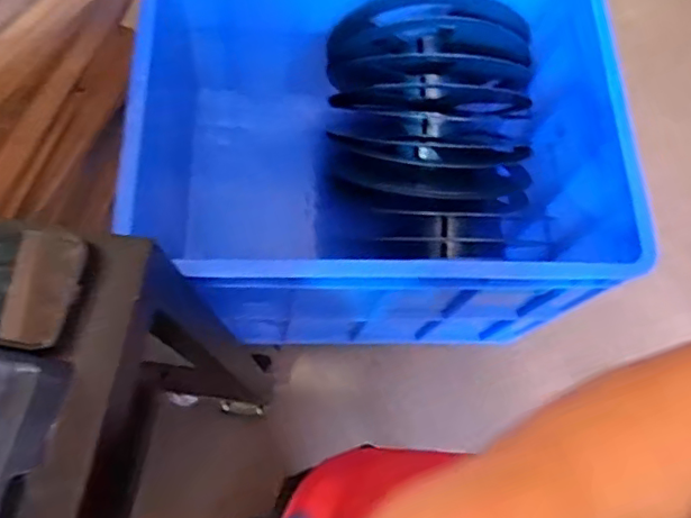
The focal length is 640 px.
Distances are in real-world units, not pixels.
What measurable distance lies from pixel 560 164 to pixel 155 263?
2.260 feet

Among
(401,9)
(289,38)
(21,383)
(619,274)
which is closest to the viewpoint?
(21,383)

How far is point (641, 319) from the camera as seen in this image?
1.14m

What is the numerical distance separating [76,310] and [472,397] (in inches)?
27.30

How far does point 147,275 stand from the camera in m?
0.43

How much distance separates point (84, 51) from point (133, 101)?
0.21 m

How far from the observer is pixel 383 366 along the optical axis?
3.636 feet

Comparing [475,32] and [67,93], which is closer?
[67,93]

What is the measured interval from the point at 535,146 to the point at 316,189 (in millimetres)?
432

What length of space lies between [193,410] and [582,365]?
688mm

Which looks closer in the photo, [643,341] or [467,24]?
[467,24]

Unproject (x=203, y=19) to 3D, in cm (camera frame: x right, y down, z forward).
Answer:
(-21.6, -36.7, 95.9)

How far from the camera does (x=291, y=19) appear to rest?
1.01 metres

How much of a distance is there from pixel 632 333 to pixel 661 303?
0.07 metres

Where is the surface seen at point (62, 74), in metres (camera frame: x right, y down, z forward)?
(-0.371, -0.243, 0.829)

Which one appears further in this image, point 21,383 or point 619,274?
point 619,274

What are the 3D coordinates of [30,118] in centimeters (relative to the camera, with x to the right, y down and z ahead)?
(-39.5, -17.8, 79.9)

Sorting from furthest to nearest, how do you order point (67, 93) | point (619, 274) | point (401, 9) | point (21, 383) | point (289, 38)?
1. point (289, 38)
2. point (401, 9)
3. point (67, 93)
4. point (619, 274)
5. point (21, 383)

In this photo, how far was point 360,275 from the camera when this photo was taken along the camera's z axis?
68.5 centimetres

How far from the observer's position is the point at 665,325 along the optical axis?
1.12m

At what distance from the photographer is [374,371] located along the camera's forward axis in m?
1.12

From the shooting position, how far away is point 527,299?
0.84m

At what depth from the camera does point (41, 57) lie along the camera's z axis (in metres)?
0.76
